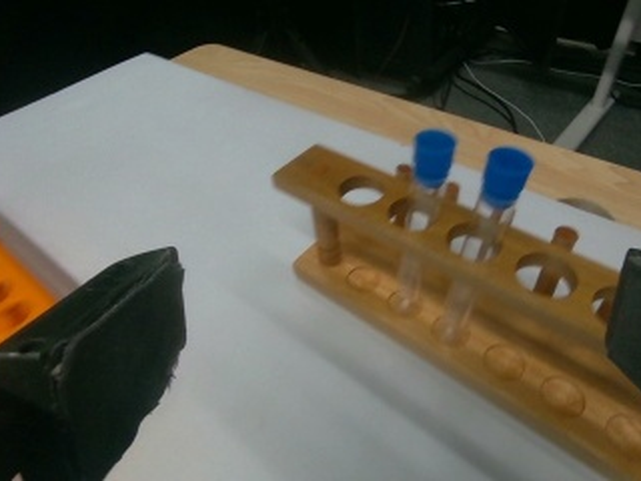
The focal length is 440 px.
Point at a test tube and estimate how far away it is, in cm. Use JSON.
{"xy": [507, 161], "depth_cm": 15.4}
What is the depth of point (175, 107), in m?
0.461
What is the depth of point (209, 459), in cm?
21.0
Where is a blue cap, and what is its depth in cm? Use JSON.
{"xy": [433, 141], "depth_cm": 16.5}
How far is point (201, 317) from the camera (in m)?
0.269
